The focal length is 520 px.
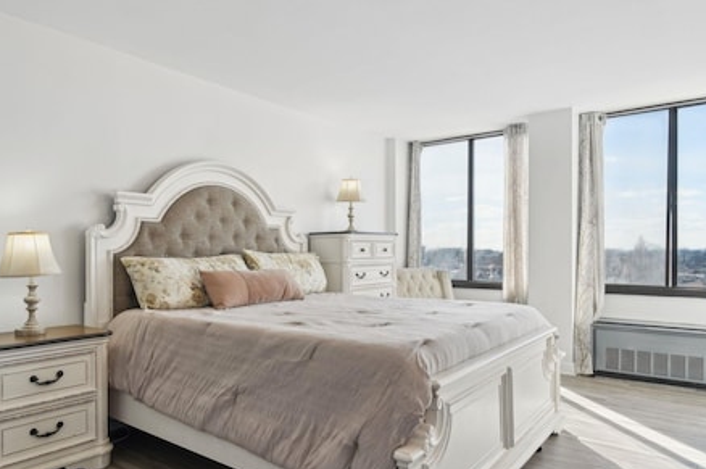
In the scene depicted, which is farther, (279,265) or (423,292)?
(423,292)

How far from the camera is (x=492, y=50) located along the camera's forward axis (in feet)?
11.4

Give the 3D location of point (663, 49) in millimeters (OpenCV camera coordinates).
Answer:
(1952, -1165, 3554)

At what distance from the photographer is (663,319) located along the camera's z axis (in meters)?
4.86

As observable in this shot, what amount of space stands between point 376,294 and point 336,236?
2.26 ft

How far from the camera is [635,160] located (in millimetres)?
5057

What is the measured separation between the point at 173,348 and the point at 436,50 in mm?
2421

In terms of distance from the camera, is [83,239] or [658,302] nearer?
[83,239]

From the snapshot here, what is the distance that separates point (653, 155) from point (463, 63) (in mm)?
2396

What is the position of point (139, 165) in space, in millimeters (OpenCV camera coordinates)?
(-1425, -459, 3378)

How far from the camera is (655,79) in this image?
13.7 ft

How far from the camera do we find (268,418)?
6.71 feet

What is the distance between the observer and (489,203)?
586cm

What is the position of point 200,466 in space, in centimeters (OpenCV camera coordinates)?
(-81, 123, 264)

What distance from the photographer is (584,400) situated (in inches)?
158

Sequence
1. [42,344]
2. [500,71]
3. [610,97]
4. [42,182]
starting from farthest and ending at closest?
[610,97] → [500,71] → [42,182] → [42,344]

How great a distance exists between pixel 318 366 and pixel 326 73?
8.09 feet

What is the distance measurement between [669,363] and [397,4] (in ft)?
12.3

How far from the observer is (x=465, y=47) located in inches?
134

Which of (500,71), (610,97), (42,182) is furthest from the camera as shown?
(610,97)

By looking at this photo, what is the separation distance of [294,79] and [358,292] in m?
1.86

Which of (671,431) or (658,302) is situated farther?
(658,302)

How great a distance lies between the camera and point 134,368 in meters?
2.66
